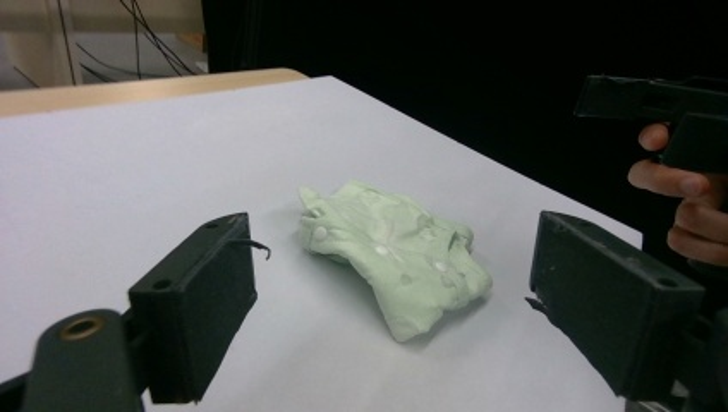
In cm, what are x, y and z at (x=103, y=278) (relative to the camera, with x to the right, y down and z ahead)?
(-15.4, 4.3, 21.9)

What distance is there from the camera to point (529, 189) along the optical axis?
47.5cm

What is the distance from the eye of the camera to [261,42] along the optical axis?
1376 mm

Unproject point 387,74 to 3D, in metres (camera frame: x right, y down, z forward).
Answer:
(0.073, -0.419, 1.185)

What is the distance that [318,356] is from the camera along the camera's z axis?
8.52 inches

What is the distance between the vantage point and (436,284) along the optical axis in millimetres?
251

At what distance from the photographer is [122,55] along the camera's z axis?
2090mm

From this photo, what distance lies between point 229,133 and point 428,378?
311 millimetres

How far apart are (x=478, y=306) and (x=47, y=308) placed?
272mm

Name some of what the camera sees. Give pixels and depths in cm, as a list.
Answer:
- cloth (394, 254): 26.0 cm

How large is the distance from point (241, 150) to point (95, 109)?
14.8 centimetres

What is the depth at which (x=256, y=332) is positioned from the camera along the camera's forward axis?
0.219 metres

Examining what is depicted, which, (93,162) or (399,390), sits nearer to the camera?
(399,390)

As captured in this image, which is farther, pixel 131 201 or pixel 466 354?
pixel 131 201

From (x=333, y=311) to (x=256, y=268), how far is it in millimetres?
62

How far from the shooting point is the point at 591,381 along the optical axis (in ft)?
0.832

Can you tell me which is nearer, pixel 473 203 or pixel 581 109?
pixel 581 109

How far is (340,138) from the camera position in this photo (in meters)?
0.457
